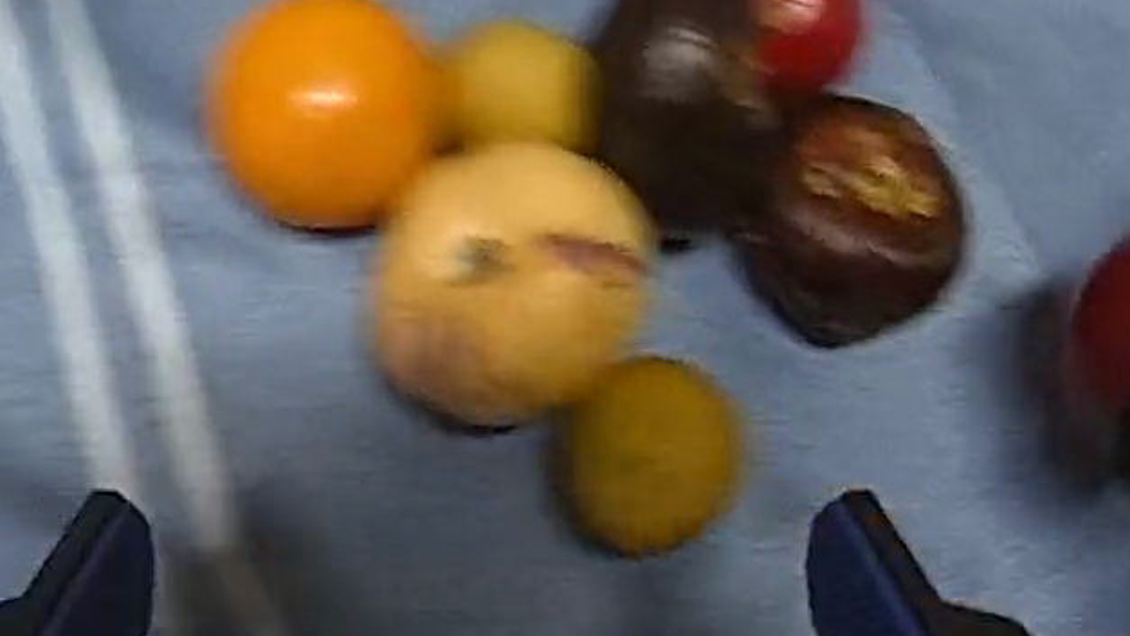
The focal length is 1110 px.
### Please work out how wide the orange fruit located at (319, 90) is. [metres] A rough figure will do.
0.03 m.

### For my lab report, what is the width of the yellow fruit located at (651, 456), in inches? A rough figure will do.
1 in.

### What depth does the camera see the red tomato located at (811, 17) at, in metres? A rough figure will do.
0.18 m.

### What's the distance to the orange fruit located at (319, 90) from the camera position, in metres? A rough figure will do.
0.16 m.

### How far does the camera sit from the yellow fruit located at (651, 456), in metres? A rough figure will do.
0.15 m.

